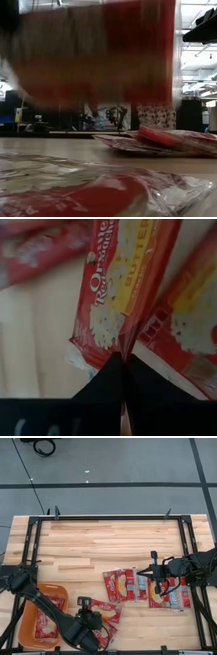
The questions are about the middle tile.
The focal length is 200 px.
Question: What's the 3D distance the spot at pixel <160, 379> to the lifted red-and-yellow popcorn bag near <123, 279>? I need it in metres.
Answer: Roughly 0.06 m in a straight line.

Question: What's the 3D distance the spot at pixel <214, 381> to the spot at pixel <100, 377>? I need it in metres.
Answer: Roughly 0.16 m in a straight line.

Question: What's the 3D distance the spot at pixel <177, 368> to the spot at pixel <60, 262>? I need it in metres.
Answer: Roughly 0.17 m in a straight line.

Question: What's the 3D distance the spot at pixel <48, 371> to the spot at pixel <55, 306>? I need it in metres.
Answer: Roughly 0.09 m in a straight line.

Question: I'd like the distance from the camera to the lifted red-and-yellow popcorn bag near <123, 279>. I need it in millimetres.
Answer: Looks like 103 mm.

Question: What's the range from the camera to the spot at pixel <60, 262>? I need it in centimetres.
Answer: It's roughly 22 cm from the lens.

